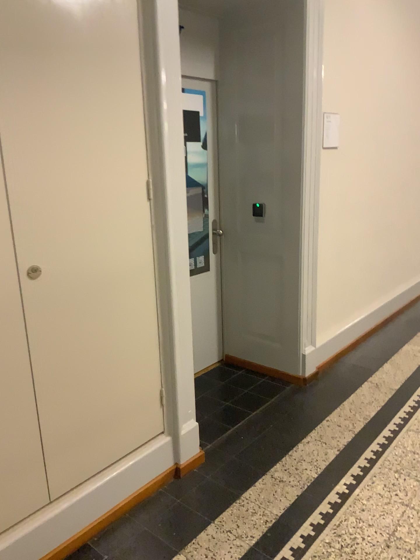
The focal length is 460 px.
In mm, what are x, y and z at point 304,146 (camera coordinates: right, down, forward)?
(573, -768, 2805)

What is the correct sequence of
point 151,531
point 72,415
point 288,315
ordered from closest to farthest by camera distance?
1. point 72,415
2. point 151,531
3. point 288,315

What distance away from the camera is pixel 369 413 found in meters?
2.72

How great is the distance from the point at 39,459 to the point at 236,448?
1.09 metres

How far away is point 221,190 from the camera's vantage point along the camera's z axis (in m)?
3.19

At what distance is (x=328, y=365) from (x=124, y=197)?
84.9 inches

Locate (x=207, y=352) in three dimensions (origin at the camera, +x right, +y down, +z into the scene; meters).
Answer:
(-0.01, 0.58, 3.42)

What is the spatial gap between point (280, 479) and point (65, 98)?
6.16 feet

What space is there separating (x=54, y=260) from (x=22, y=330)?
26 centimetres

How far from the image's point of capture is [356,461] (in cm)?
232

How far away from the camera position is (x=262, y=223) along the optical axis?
3072mm

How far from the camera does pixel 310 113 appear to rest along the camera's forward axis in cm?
277

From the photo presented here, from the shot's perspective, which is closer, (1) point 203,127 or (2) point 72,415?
(2) point 72,415

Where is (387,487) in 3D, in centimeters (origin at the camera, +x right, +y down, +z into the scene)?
(82, 98, 213)

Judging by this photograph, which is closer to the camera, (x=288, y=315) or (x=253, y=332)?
(x=288, y=315)

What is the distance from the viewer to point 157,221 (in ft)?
6.50

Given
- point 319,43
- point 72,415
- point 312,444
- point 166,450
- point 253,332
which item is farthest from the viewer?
point 253,332

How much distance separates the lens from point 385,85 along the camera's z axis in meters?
3.65

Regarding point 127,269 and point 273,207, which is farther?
point 273,207

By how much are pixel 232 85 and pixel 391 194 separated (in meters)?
1.83

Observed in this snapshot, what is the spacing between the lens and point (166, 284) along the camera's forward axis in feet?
6.77

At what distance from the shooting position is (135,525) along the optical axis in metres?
1.94

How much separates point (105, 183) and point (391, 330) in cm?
309
